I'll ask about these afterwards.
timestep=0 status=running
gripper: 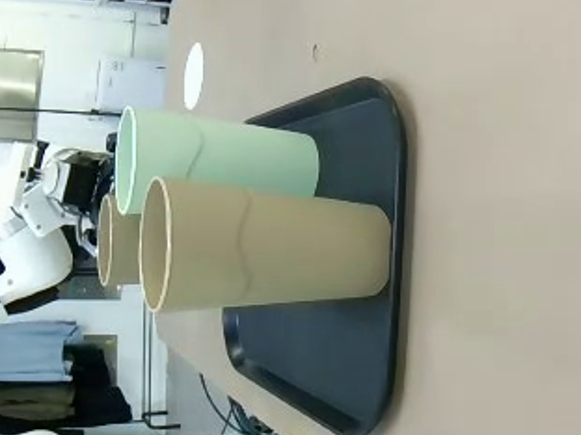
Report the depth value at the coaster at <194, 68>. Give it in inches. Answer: 37.4 inches
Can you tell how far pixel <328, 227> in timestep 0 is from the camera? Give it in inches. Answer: 17.1 inches
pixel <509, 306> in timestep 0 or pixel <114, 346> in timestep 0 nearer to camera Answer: pixel <509, 306> in timestep 0
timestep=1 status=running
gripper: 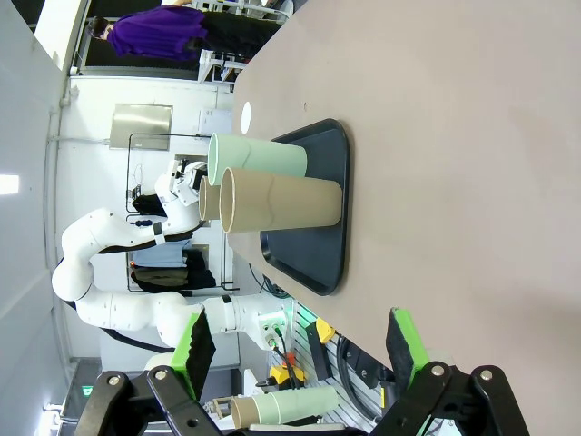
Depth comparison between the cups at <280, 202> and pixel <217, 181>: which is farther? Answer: pixel <217, 181>
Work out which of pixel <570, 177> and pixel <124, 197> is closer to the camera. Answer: pixel <570, 177>
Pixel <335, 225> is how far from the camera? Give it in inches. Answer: 18.6 inches
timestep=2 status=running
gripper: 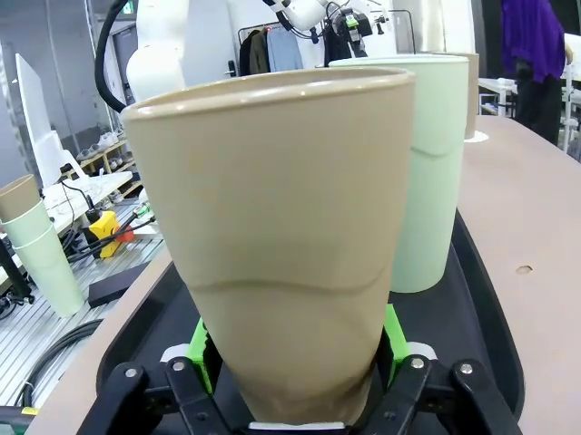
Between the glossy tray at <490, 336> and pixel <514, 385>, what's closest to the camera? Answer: pixel <514, 385>
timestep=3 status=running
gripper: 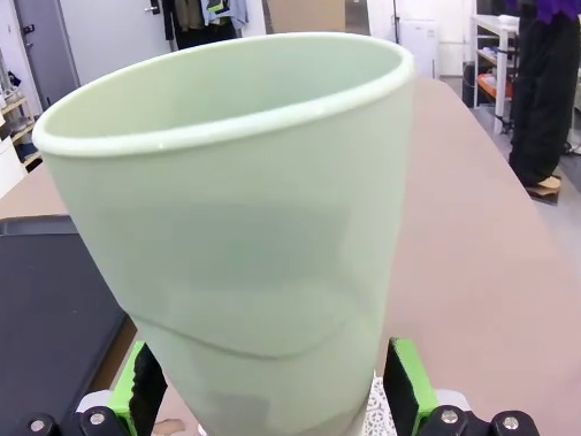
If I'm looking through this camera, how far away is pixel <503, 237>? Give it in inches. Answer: 10.7 inches
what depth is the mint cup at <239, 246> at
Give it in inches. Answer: 2.5 inches
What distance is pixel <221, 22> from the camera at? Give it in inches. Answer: 135.9 inches
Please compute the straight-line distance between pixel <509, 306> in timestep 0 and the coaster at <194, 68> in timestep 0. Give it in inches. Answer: 27.7 inches
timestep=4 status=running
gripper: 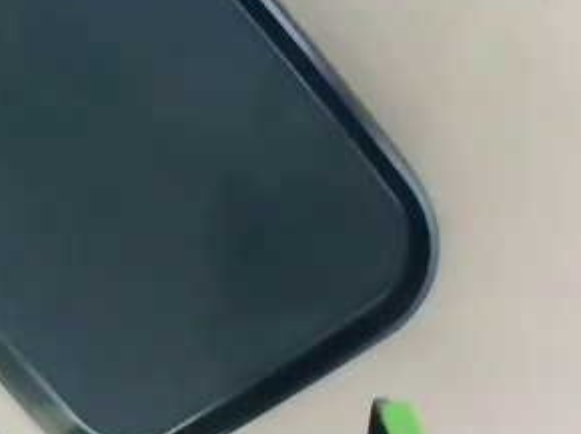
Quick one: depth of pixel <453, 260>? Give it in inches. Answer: 14.8 inches
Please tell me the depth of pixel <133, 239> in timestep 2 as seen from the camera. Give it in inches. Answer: 26.6 inches
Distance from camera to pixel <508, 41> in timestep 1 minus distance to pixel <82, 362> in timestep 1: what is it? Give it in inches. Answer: -144.0 inches
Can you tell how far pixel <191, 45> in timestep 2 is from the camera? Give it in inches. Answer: 139.5 inches
